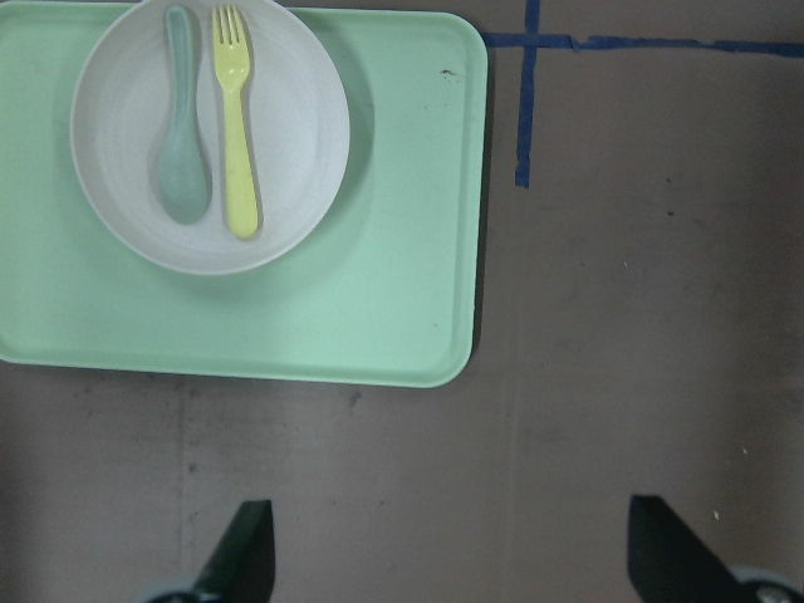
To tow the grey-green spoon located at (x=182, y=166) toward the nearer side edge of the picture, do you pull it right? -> no
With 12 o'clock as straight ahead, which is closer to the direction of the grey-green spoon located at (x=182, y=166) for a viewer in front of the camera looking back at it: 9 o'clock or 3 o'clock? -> 3 o'clock
